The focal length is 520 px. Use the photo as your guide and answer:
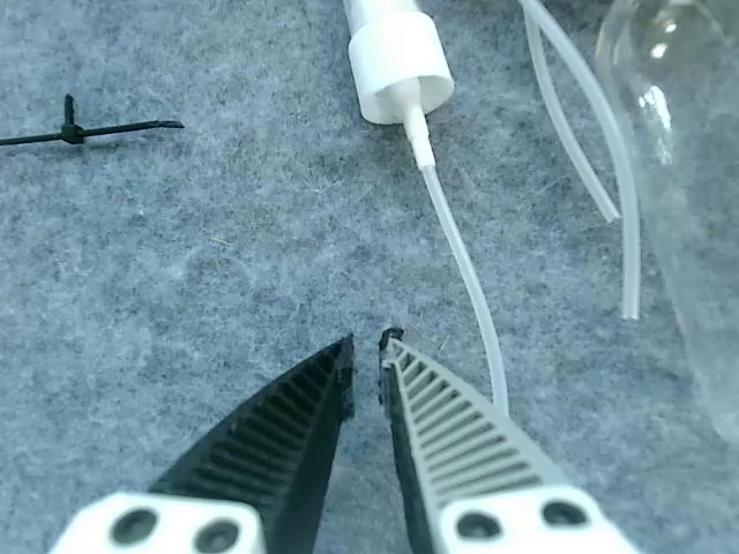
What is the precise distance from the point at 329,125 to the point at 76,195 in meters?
0.078

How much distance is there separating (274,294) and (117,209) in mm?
53

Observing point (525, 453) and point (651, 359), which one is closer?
point (525, 453)

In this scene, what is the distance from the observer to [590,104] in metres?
0.129

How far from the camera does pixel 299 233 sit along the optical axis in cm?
14.0

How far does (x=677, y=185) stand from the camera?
0.409 feet

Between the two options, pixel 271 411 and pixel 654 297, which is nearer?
pixel 271 411

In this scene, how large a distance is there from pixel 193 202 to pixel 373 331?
0.204ft

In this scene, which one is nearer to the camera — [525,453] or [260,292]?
[525,453]

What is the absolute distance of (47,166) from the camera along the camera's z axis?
0.508 feet

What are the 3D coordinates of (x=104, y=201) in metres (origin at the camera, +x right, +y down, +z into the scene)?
(-0.076, -0.021, 0.151)

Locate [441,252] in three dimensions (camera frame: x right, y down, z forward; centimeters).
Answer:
(1.9, -0.6, 13.4)

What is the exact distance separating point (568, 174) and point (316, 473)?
0.091 meters

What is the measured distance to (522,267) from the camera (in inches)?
5.12

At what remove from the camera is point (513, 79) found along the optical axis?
13.2 centimetres

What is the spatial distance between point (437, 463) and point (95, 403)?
0.352ft

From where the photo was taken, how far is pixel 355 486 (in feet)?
0.443

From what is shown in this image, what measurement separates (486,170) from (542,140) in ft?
0.050

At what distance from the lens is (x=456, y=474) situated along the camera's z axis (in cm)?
8.7

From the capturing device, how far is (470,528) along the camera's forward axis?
0.074 meters

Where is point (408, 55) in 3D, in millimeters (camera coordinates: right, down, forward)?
(9, -49, 117)
